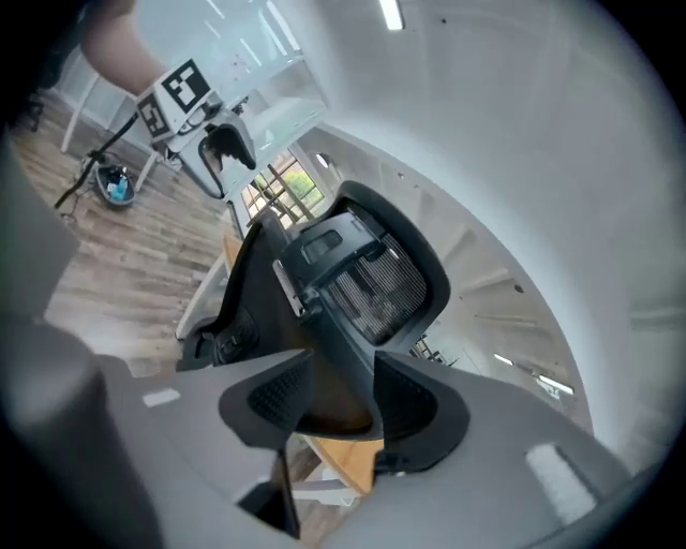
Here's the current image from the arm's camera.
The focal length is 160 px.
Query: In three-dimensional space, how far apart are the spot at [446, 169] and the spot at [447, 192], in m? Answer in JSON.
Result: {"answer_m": 0.304}
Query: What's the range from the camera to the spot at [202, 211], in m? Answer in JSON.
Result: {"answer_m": 1.625}
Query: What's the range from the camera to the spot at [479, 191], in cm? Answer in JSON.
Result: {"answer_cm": 118.3}
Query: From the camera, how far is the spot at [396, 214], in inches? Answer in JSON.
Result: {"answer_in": 8.2}
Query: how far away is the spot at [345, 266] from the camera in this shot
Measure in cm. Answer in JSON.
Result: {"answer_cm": 19.5}
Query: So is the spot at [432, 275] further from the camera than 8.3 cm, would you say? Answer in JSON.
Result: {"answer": true}
